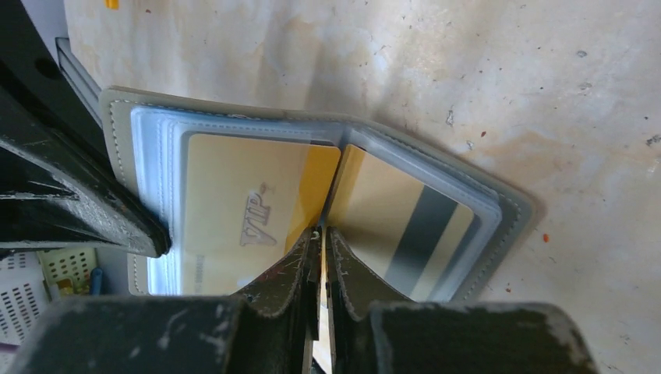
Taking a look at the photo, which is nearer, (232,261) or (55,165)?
(55,165)

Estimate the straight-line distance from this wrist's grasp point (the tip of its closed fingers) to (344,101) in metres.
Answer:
0.06

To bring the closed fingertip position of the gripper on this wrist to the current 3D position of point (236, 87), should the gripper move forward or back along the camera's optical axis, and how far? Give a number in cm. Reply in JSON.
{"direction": "forward", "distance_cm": 5.8}

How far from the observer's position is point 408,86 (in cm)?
12.8

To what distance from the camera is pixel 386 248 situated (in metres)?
0.14

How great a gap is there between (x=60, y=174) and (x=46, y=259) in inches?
25.39

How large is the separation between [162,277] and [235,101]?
115mm

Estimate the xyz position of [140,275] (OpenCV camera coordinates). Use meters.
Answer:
(-0.085, 0.038, 0.149)

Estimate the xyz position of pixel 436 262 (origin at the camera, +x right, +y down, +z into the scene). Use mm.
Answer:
(40, 28, 127)

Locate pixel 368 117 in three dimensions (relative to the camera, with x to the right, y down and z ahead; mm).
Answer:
(16, -31, 144)

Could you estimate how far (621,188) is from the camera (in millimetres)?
91

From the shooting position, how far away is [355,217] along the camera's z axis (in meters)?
0.14

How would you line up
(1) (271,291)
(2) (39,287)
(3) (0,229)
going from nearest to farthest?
(1) (271,291) < (3) (0,229) < (2) (39,287)

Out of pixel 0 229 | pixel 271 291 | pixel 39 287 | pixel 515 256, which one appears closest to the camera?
pixel 271 291

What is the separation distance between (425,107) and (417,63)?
0.64 inches

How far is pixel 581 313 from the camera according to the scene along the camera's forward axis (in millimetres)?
105

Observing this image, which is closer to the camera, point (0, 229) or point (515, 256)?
point (515, 256)

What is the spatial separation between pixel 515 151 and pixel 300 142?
0.07m

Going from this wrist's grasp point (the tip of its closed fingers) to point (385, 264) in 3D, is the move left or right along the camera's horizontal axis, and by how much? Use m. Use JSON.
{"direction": "right", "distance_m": 0.027}

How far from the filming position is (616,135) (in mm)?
89

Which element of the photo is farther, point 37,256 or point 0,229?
point 37,256

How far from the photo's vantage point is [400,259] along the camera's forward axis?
135mm

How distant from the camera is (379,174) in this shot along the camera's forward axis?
0.426 ft

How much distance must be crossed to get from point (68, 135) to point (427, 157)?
0.14 metres

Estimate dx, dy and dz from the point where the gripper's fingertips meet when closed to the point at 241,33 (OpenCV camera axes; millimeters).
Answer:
(-47, -109, 41)

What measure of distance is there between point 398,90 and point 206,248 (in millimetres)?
101

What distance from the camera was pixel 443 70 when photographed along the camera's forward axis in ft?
0.38
